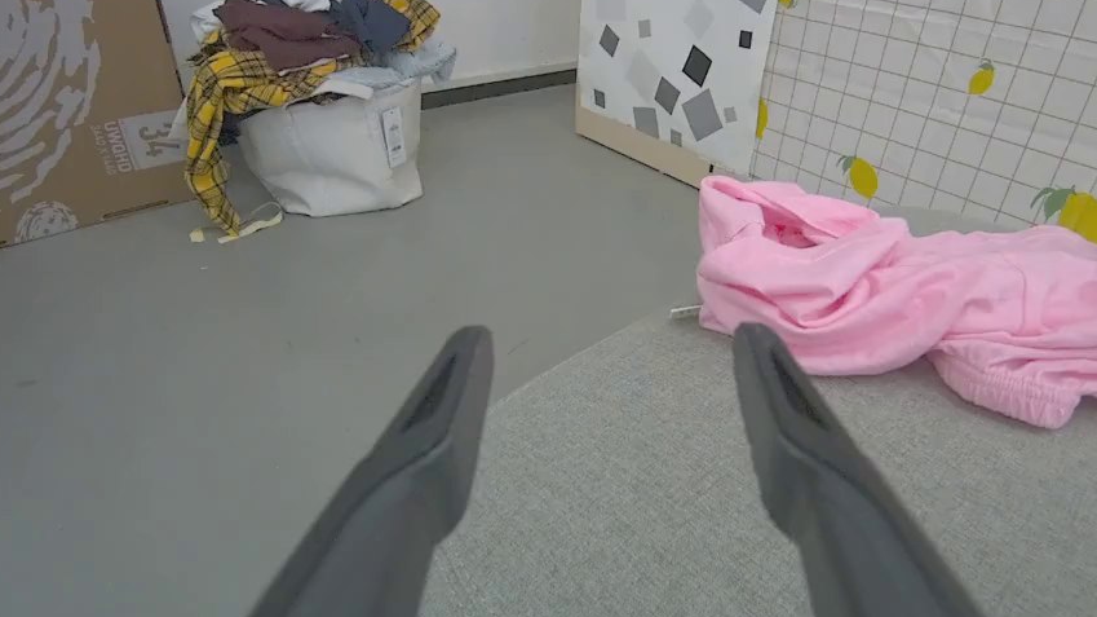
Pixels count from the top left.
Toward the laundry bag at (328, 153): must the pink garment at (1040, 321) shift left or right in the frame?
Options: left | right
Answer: left
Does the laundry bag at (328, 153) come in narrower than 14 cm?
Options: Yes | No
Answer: No
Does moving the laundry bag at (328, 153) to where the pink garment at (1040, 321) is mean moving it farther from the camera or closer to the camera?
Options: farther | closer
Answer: closer
